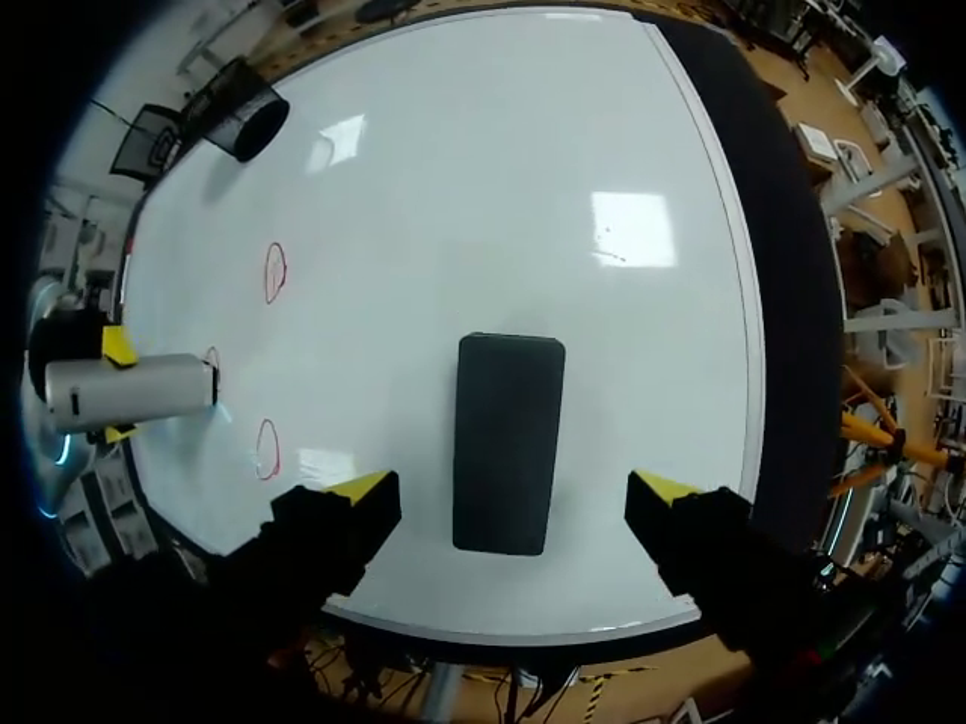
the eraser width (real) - 0.045 m
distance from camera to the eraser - 0.136 m
